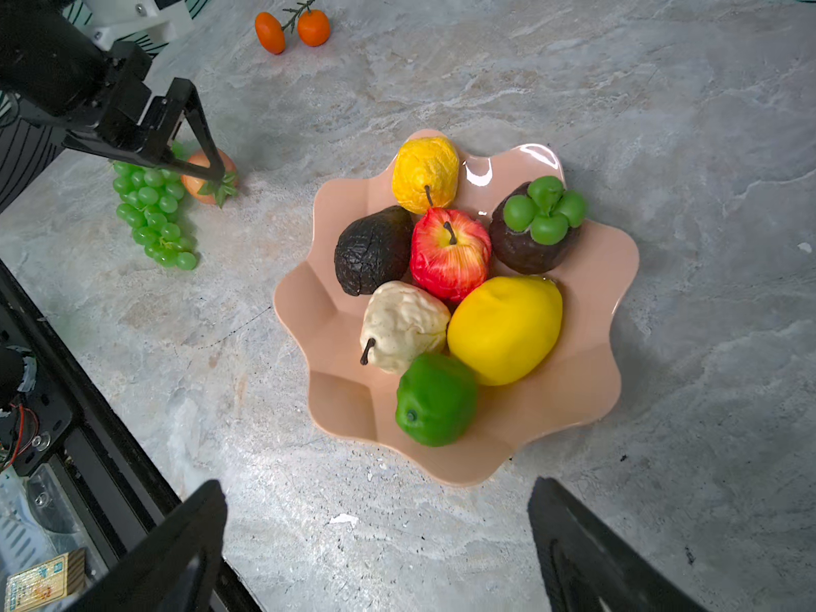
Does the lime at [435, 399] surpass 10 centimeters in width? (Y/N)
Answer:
N
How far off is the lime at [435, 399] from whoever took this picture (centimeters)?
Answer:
20 centimeters, roughly.
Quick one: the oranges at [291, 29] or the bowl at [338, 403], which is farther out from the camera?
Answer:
The oranges.
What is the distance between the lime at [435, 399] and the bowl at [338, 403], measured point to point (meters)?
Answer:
0.08 meters
